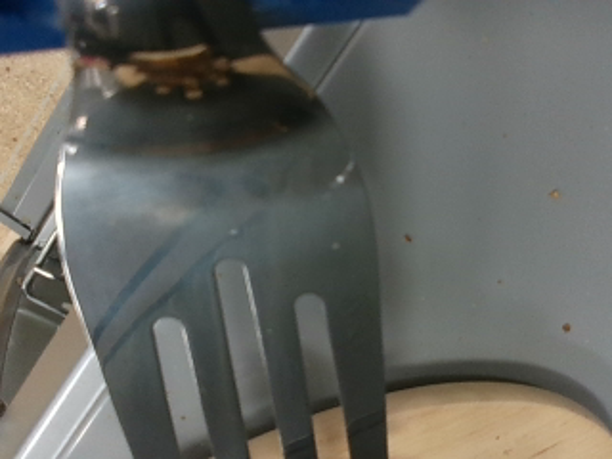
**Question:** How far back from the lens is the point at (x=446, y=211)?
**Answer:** 14.4 cm

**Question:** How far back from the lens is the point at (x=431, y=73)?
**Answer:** 13.1 cm

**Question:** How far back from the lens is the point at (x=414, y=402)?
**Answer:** 14.7 cm

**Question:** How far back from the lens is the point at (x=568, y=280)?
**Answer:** 15.7 cm

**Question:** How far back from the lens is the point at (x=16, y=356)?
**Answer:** 23.2 cm

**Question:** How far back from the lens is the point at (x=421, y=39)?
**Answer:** 12.8 cm

